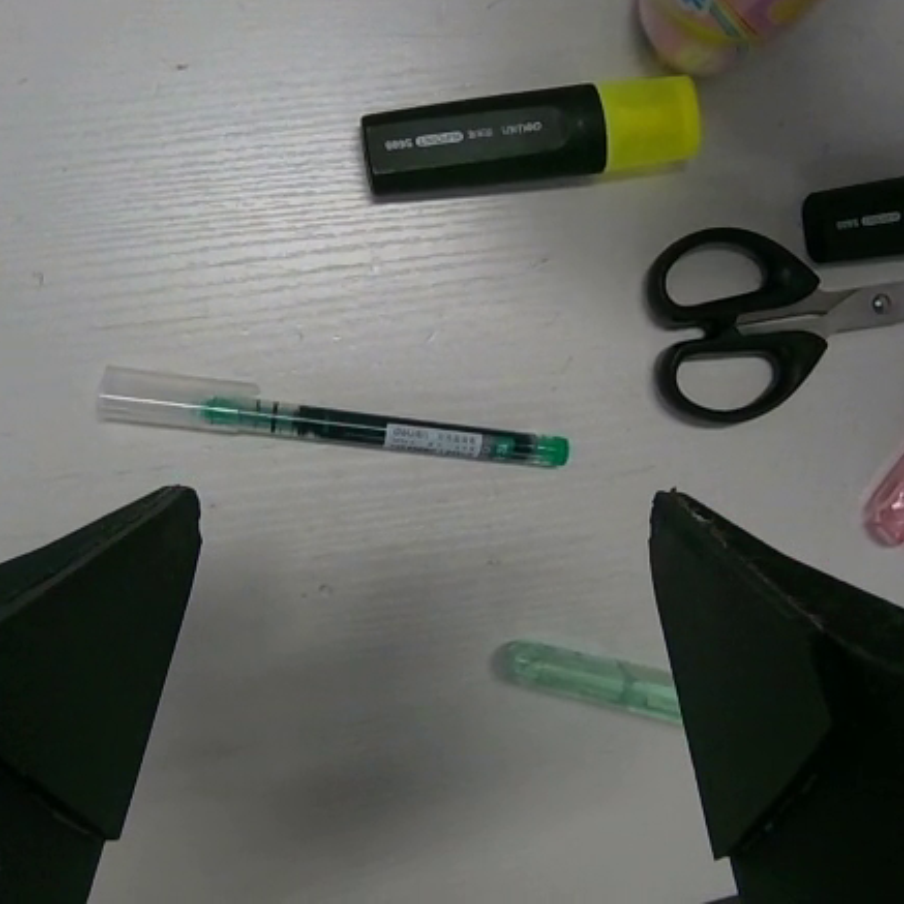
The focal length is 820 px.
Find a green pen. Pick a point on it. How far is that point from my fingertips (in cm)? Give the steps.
Where the fingertips would meet: pixel (420, 506), depth ≈ 14.9 cm
Green pen: pixel (332, 423), depth ≈ 24.5 cm
Ahead = object depth − fingertip depth = 24.5 − 14.9 = 9.6 cm
Right of the fingertips ≈ -3.0 cm
Down from the fingertips ≈ -1.4 cm
Total distance = √(ahead² + right² + down²) = √(9.6² + (-3.0)² + (-1.4)²) = 10.2 cm
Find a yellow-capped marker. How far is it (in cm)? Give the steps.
Location: (526, 135)
Edge pixels: (365, 155), (700, 120)
Size in pixels = √((700 − 365)² + (155 − 120)²) = 337 px
Real size ≈ 10.5 cm
Depth = focal length × real size / size in pixels = 820 × 10.5 / 337 = 25.5 cm
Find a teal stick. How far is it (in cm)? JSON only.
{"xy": [592, 671], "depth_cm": 25.2}
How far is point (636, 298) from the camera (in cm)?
26.7
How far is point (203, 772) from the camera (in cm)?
24.6
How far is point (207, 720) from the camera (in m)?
0.245
